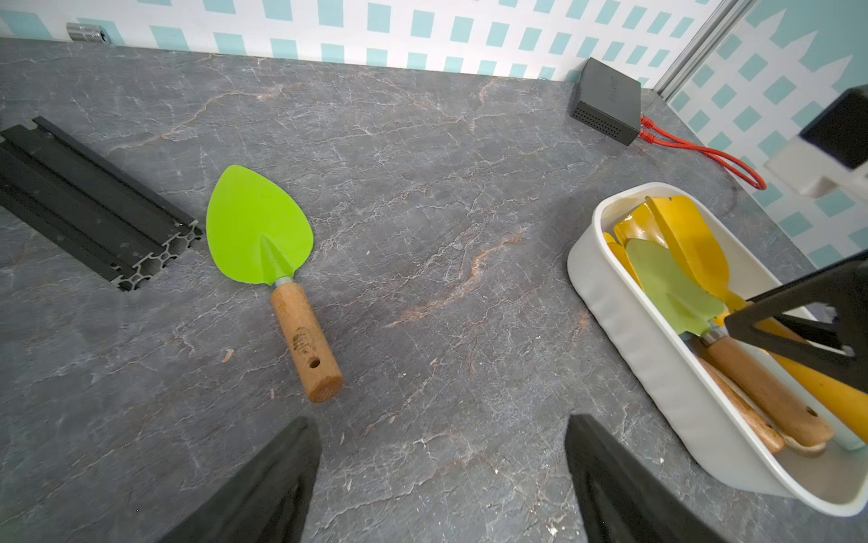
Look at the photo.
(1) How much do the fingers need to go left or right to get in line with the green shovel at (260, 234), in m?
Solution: 0.145 m left to line up with the green shovel at (260, 234).
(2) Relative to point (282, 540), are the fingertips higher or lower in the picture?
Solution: In the picture, the fingertips appear higher than point (282, 540).
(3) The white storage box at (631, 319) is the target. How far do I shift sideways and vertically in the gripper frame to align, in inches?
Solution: To center the white storage box at (631, 319) on the tool axis, the gripper moves 6.2 in right and 2.5 in down.
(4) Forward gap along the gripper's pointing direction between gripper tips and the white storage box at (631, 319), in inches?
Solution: Around 5.5 in forward.
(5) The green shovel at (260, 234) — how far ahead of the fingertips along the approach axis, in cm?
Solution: Estimated 16.8 cm.
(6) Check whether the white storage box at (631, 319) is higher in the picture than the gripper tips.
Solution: Yes.
